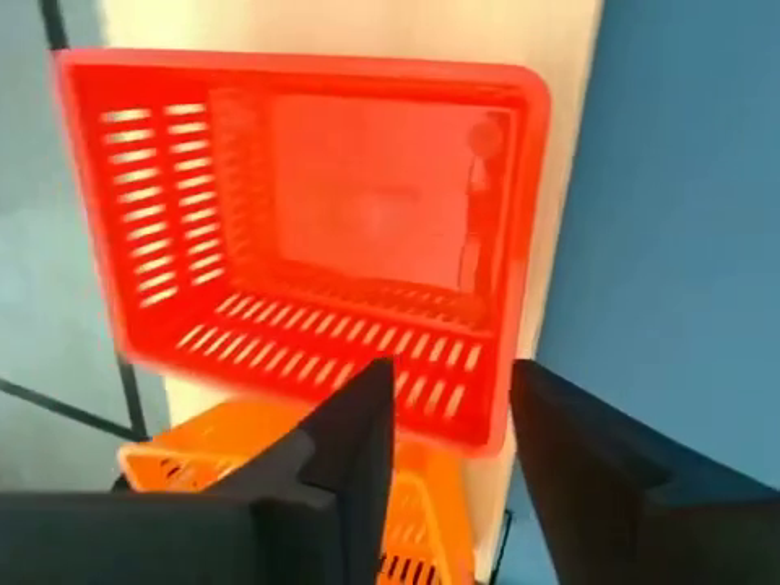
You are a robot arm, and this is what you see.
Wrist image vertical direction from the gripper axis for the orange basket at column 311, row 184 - up
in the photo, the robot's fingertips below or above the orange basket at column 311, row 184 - below
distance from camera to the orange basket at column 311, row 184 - 22.4 centimetres
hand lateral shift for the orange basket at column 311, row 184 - 5.0 centimetres to the left
